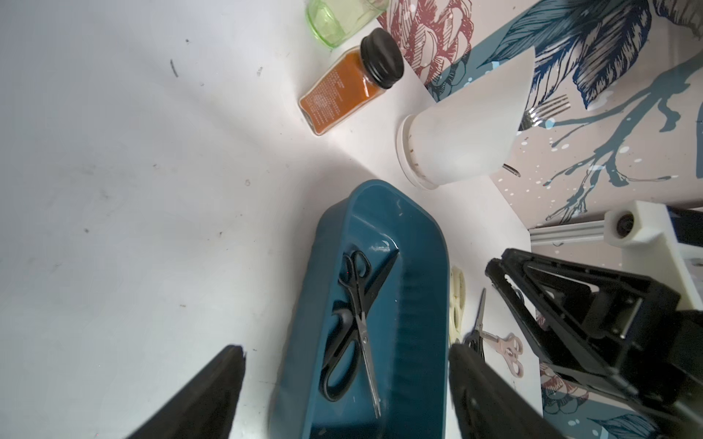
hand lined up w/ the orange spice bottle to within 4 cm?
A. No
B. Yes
A

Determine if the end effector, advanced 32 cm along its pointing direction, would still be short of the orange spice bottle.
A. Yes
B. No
B

